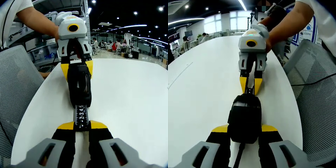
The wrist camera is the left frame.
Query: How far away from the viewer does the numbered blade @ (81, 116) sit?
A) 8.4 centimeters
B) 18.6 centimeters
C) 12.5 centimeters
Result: C
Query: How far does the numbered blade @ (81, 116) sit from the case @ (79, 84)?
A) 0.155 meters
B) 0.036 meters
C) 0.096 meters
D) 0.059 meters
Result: D
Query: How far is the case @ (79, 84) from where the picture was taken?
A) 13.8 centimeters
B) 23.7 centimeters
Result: A
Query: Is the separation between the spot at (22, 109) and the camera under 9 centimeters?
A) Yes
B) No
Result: B
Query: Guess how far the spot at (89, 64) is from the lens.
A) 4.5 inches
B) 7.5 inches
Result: B
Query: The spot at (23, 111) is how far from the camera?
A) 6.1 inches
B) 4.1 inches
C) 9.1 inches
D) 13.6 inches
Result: A
